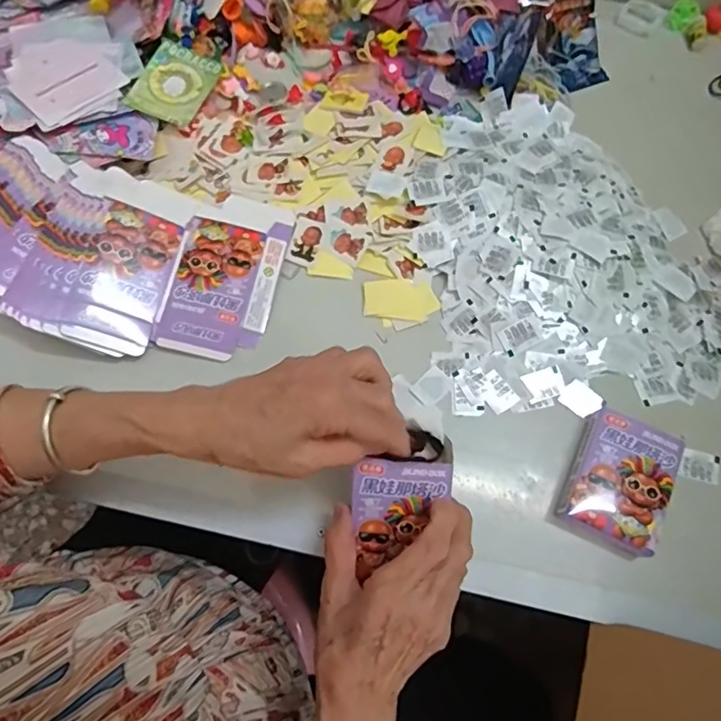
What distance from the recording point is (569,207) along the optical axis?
1.473ft

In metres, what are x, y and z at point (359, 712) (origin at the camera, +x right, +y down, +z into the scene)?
(-0.001, 0.205, 0.287)

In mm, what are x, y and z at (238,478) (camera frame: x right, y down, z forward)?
(-96, 93, 399)

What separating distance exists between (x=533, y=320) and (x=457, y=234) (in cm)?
9.8

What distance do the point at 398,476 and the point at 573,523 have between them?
0.146 m

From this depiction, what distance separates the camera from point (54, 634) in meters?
0.247

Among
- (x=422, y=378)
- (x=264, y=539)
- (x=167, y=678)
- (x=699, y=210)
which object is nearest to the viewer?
(x=167, y=678)

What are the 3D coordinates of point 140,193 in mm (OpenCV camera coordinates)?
(-187, -140, 448)

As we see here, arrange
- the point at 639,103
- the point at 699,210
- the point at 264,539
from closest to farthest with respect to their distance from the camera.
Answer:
the point at 264,539 < the point at 699,210 < the point at 639,103

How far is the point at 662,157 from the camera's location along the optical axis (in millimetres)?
524

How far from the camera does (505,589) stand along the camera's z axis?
1.211ft

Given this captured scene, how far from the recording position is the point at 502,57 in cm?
51.4

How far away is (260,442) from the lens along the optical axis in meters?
0.273

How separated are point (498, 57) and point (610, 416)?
358 millimetres

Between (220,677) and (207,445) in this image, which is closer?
(207,445)

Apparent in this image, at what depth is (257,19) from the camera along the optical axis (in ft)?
1.753

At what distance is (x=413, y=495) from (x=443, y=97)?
0.403m

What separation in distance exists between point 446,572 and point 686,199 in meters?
0.425

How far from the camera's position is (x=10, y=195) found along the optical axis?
0.434 meters

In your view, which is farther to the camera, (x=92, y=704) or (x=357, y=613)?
(x=357, y=613)

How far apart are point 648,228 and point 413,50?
281mm

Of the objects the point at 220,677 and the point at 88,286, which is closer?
the point at 220,677

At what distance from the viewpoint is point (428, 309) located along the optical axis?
1.473 feet
